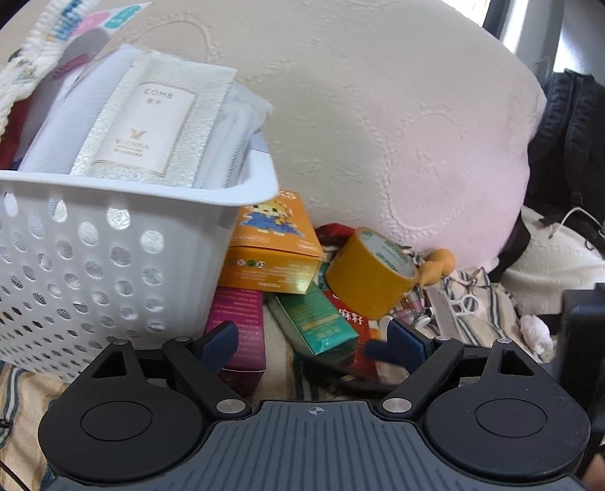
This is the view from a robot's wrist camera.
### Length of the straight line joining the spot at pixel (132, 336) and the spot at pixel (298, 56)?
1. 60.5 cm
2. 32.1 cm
2

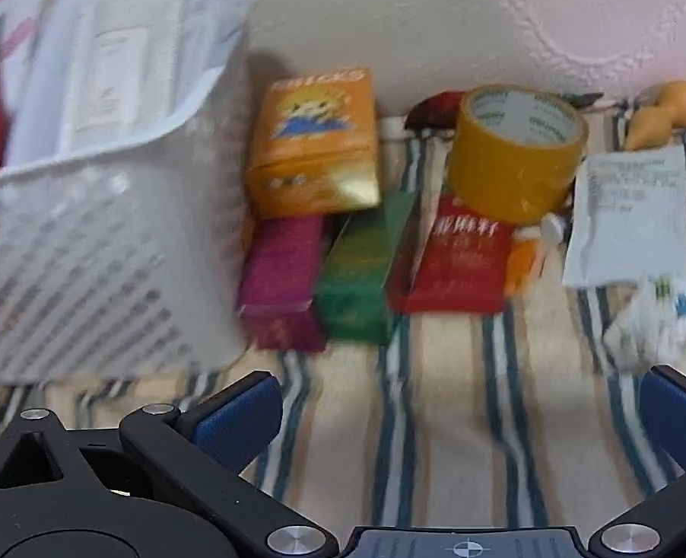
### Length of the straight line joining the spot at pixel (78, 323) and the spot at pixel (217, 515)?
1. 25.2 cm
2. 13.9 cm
1

